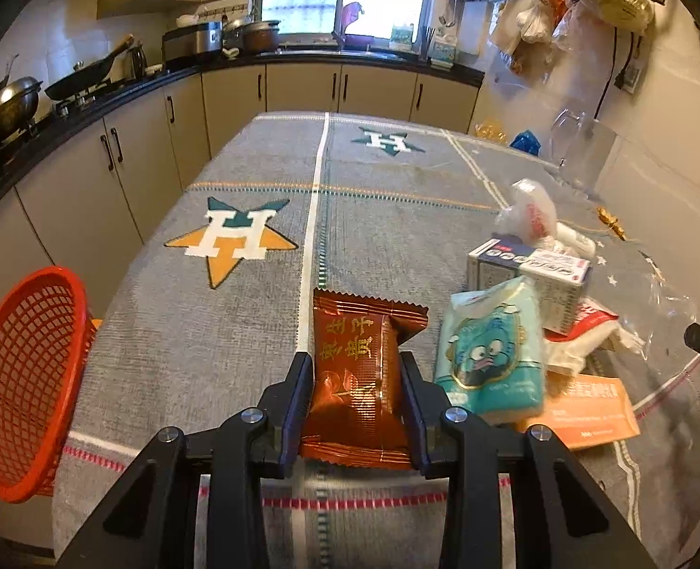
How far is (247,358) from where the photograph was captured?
0.454 ft

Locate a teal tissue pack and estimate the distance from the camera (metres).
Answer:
(492, 349), 0.116 metres

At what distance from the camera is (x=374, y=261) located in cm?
19.8

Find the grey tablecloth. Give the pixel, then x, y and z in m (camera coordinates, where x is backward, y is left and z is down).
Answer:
(244, 339), at (-0.146, 0.057, 0.030)

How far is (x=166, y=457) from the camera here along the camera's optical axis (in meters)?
0.055

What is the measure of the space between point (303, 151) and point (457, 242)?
0.693ft

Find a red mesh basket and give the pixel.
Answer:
(27,381)

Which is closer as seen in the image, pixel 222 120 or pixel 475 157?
pixel 475 157

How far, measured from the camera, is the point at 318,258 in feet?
0.635

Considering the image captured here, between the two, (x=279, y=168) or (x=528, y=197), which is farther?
(x=279, y=168)

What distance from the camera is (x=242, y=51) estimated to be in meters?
1.219

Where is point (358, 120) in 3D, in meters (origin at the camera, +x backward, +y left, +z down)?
(-0.425, -0.013, -0.275)

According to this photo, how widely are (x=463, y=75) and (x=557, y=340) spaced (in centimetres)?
155.3

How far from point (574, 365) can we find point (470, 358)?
59 millimetres

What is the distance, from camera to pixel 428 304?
0.177m

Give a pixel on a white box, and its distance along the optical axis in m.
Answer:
(530, 274), 0.138 m

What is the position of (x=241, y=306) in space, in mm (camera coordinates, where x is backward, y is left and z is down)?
(-159, 64, 13)

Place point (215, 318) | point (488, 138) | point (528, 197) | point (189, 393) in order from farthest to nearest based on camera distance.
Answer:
point (488, 138)
point (528, 197)
point (215, 318)
point (189, 393)

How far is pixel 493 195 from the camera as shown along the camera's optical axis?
302mm

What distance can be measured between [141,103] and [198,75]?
1.644ft

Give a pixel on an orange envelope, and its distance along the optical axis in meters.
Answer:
(586,414), 0.103 meters

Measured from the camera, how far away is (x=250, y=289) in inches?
6.67

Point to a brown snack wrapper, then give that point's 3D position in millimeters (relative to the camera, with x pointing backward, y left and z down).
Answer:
(357, 349), at (-103, -3, 23)
